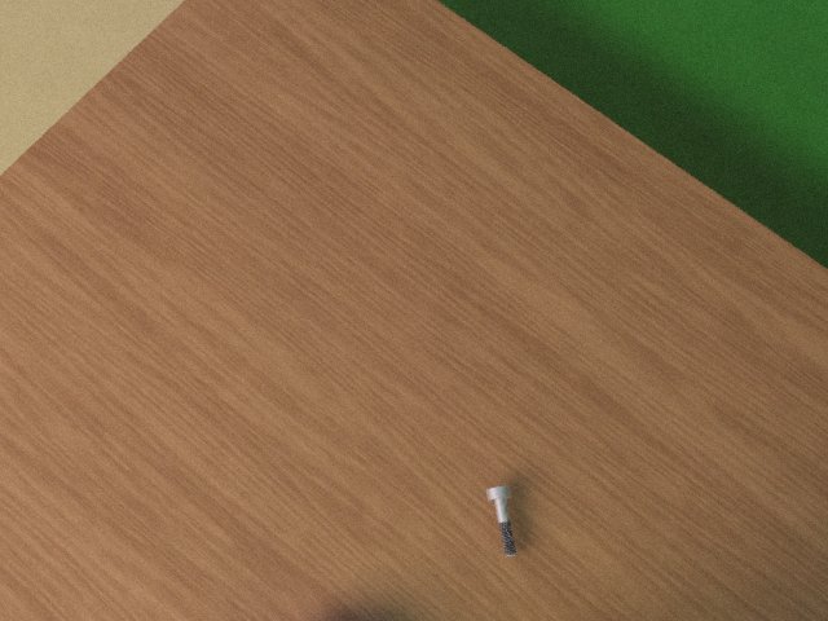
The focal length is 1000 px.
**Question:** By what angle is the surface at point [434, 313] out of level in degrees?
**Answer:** 0°

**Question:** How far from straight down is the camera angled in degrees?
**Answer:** 19°

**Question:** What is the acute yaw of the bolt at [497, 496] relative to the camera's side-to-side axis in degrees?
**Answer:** 80°

